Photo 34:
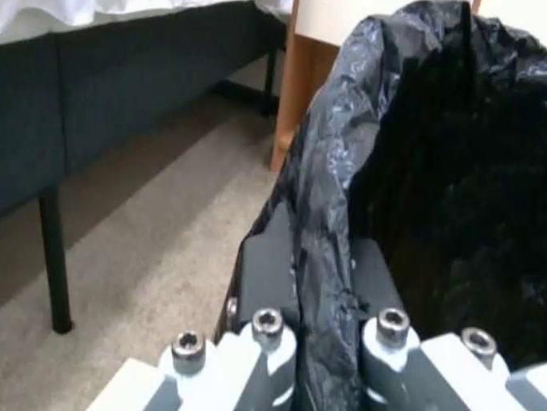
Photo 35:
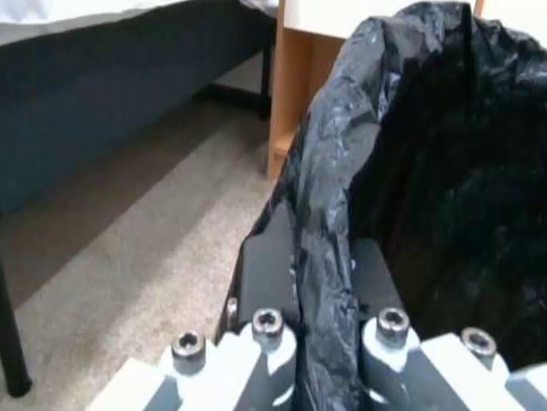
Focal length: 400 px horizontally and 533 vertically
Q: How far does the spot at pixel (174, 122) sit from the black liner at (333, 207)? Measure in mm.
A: 1141
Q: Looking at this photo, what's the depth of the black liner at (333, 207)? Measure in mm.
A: 108
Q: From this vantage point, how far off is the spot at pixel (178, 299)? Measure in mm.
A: 640
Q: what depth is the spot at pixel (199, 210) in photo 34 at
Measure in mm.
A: 861
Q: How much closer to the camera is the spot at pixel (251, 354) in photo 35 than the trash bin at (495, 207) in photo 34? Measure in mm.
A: 120
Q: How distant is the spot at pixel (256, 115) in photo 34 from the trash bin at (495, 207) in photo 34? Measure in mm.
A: 1193
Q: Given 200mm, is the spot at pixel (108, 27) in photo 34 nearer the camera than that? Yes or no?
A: No
